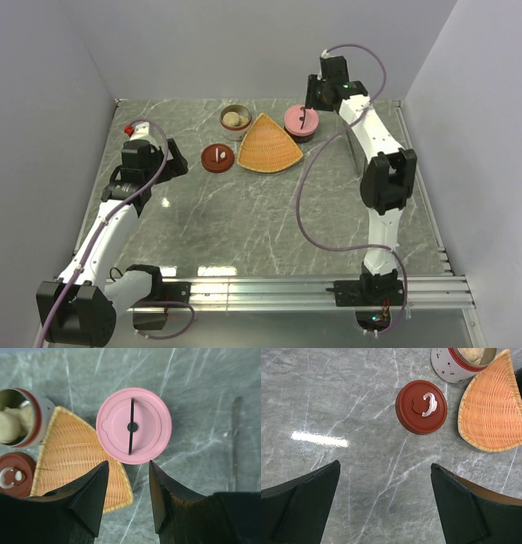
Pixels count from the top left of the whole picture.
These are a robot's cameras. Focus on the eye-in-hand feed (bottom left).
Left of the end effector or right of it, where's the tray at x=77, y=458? Left
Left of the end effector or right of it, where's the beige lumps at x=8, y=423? Left
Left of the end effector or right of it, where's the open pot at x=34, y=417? Left
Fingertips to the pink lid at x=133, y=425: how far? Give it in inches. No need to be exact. 5 inches
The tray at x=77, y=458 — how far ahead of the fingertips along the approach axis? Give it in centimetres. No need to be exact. 12 centimetres
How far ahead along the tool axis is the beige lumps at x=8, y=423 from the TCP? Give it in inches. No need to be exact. 5 inches
